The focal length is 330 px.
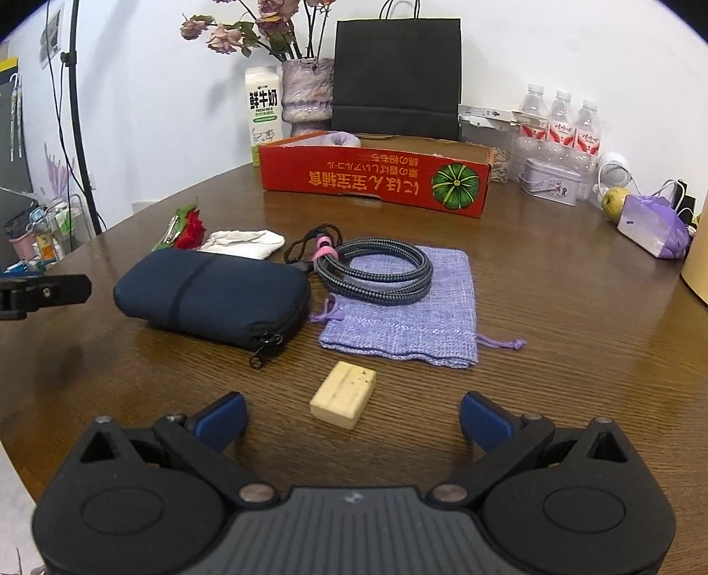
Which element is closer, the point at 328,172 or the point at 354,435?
the point at 354,435

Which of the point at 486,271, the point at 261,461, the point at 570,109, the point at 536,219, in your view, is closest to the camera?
the point at 261,461

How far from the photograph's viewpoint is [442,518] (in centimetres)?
4.9

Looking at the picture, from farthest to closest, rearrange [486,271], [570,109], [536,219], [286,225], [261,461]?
[570,109] > [536,219] > [286,225] > [486,271] > [261,461]

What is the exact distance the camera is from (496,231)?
0.352 metres

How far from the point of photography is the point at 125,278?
19.6cm

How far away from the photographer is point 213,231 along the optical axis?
0.351 meters

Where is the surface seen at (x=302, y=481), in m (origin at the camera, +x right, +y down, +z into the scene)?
(-0.022, 0.069, 0.128)

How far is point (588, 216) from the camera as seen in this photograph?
0.452 metres

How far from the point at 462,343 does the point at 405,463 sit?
82 millimetres

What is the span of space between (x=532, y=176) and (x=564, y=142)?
142 millimetres

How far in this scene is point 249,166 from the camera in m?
0.652

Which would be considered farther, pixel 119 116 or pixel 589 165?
pixel 119 116

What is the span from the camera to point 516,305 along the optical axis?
0.232m

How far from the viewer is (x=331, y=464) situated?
5.34 inches

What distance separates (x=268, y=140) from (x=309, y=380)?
63.8 centimetres

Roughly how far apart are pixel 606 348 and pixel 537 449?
184mm

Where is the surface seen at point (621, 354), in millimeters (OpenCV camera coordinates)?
(199, 26, 185)

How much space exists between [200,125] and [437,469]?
3.543 ft

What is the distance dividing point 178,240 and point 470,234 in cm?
29.8

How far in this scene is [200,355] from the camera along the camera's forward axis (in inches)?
7.38

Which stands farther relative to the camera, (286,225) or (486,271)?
(286,225)

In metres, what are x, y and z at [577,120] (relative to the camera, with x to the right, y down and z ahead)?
(0.461, -0.413, 0.472)
